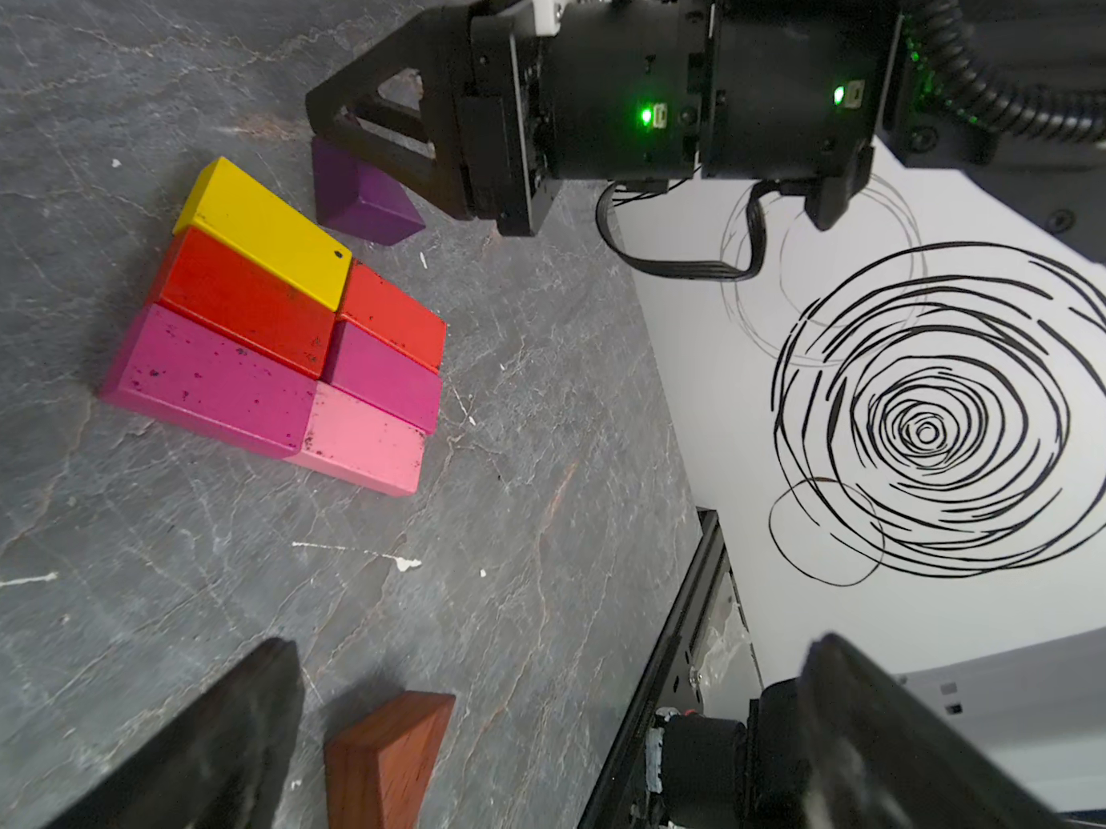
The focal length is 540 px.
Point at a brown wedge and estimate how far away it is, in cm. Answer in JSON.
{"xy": [386, 754], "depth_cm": 18.7}
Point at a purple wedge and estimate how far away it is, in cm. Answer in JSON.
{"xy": [359, 197], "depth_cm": 23.2}
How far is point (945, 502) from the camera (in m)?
0.553
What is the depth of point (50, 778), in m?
0.137
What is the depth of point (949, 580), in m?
0.566
